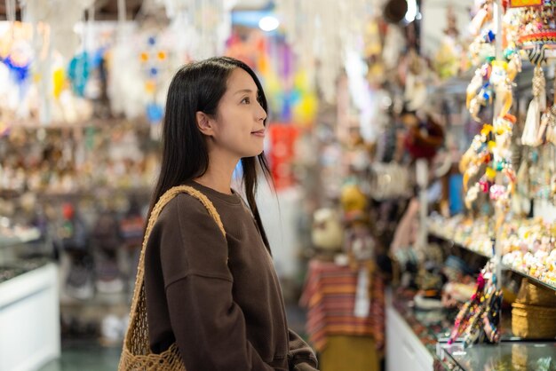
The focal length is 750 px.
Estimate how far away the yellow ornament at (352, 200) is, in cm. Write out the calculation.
Endpoints: (351, 184), (351, 211)
True span ≈ 20.3 cm
Apparent span = 211 - 184 = 27 px
Distance = focal length * true span / apparent span = 750 * 20.3 / 27 = 563.9 cm
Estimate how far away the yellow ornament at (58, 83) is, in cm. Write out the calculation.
Endpoints: (57, 68), (58, 98)
True span ≈ 24.2 cm
Apparent span = sqrt((58 - 57)^2 + (98 - 68)^2) = 30 px
Distance = focal length * true span / apparent span = 750 * 24.2 / 30 = 605.0 cm
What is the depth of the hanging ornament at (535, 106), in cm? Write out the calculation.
Endpoints: (541, 66), (527, 145)
True span ≈ 28.2 cm
Apparent span = sqrt((541 - 527)^2 + (145 - 66)^2) = 80 px
Distance = focal length * true span / apparent span = 750 * 28.2 / 80 = 264.4 cm
